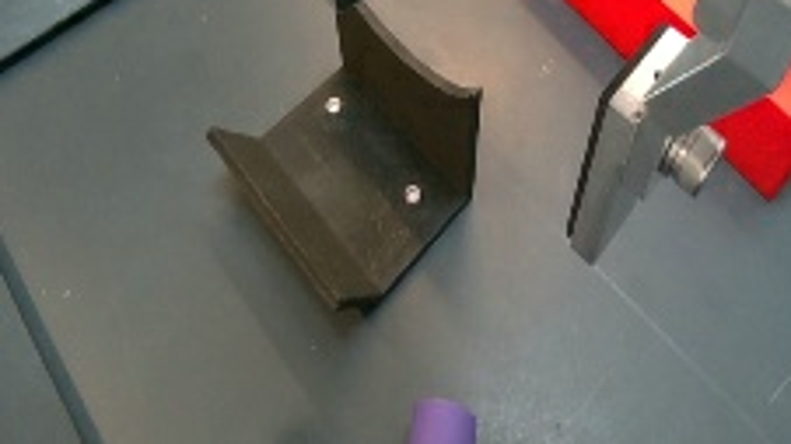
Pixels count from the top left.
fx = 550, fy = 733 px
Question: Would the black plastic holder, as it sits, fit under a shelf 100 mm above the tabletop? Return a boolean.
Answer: true

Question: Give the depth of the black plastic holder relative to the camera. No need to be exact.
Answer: 345 mm

